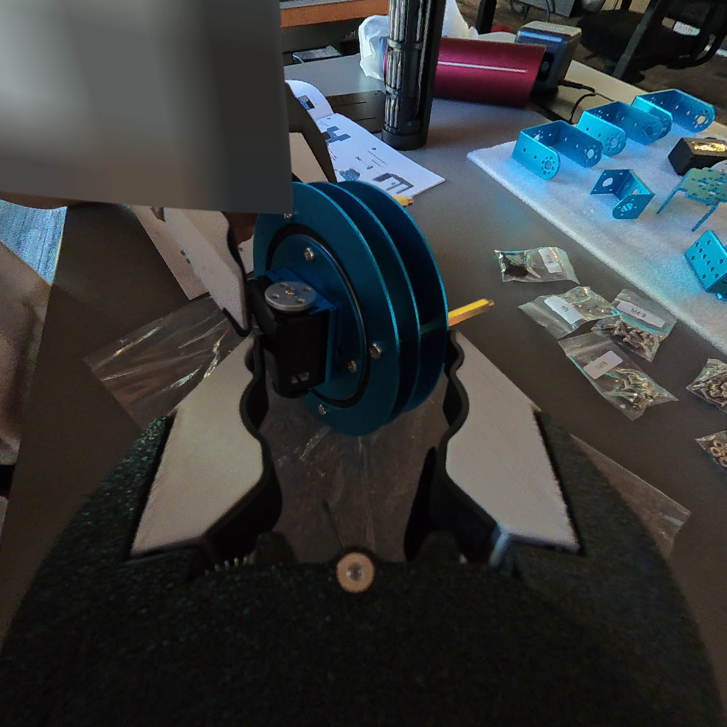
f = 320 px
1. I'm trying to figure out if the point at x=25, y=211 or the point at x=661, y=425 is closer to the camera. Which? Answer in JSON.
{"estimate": "point at x=661, y=425"}
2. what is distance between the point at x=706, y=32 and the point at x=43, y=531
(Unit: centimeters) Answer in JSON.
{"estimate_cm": 268.3}
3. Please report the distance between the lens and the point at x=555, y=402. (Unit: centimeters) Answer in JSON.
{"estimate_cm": 20.5}
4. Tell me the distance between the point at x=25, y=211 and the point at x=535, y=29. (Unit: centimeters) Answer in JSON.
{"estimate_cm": 243.3}
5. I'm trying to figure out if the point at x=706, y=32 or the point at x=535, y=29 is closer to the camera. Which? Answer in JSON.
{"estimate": "point at x=535, y=29"}
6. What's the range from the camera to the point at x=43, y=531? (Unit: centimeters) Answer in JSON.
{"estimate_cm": 16.8}
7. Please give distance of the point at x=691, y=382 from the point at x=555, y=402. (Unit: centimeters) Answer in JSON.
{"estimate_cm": 9.2}
